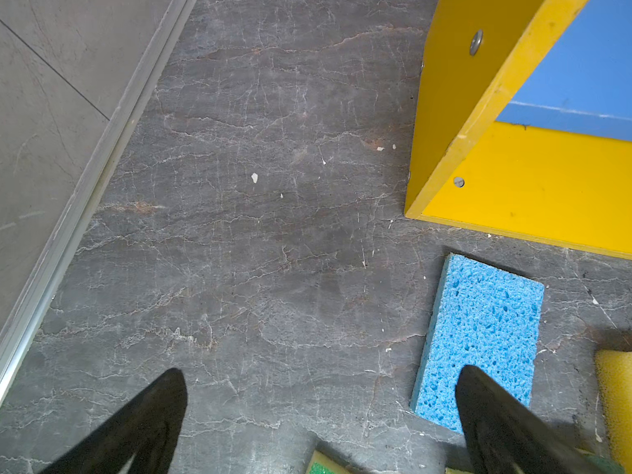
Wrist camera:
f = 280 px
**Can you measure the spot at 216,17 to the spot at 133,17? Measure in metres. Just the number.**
0.125

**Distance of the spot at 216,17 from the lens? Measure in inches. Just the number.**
13.6

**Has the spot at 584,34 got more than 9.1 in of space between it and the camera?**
No

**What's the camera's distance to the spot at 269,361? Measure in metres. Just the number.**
0.234

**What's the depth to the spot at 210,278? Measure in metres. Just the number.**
0.257

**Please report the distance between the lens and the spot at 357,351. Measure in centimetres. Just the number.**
23.1

